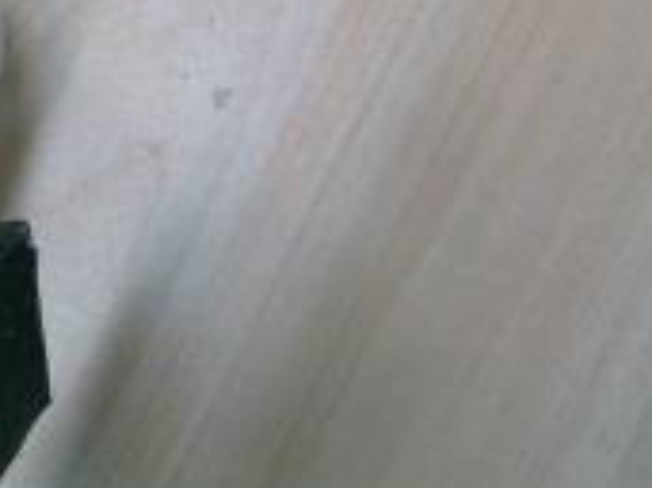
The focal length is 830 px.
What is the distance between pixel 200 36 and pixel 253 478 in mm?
76

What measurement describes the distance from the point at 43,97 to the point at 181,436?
6.2 centimetres

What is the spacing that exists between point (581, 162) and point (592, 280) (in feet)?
0.071

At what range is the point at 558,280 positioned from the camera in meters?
0.148

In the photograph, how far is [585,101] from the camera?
15.3 centimetres

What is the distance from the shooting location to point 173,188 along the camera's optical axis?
0.463 ft

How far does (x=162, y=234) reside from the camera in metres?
0.140

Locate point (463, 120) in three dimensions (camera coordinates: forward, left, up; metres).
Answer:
(0.149, -0.025, 0.023)

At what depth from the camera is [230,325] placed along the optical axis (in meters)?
0.139

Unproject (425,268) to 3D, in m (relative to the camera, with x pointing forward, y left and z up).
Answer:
(0.145, -0.017, -0.004)

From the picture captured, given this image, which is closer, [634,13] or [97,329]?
[97,329]

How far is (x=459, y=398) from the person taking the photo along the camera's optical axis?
14.3 centimetres

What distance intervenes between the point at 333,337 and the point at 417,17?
60 mm

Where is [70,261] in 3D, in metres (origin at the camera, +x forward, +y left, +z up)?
(0.137, 0.042, -0.003)

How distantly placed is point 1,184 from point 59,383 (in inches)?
1.35

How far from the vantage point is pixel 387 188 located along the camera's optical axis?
14.6cm

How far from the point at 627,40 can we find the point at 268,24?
0.068 metres

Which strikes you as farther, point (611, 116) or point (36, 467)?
point (611, 116)

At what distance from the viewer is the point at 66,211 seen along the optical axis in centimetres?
13.8

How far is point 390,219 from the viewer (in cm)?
14.5
